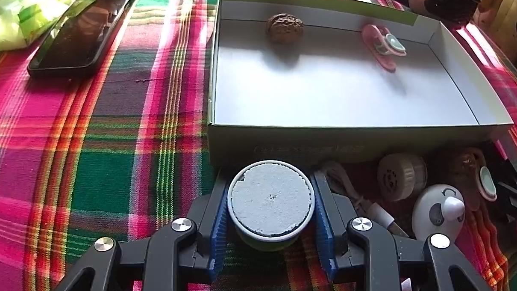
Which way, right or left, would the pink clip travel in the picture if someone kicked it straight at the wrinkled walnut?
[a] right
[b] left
[b] left
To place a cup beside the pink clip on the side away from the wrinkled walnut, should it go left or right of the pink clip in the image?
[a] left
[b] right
[b] right
